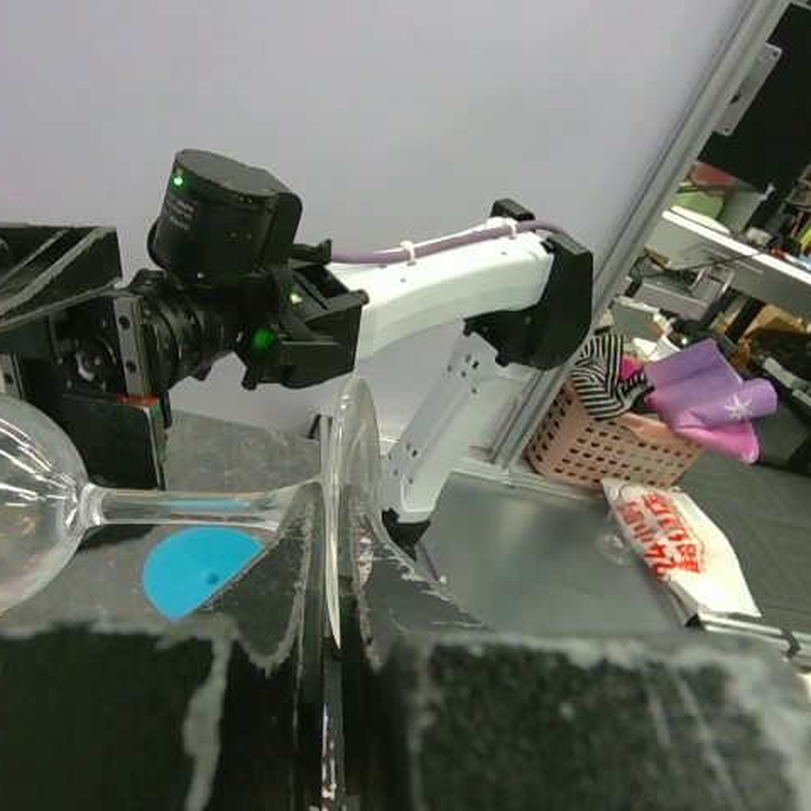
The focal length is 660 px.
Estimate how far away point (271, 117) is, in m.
0.75
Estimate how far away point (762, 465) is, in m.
3.24
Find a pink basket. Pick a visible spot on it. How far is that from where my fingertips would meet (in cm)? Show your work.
Where the fingertips would meet: pixel (332, 489), depth ≈ 14.9 cm
Pink basket: pixel (575, 448), depth ≈ 99.9 cm
Forward = object depth - fingertip depth = 99.9 - 14.9 = 85.0 cm
Right of the fingertips ≈ 35.4 cm
Down from the fingertips ≈ 4.8 cm
Distance = √(forward² + right² + down²) = √(85.0² + 35.4² + 4.8²) = 92.2 cm
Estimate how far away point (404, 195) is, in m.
0.81
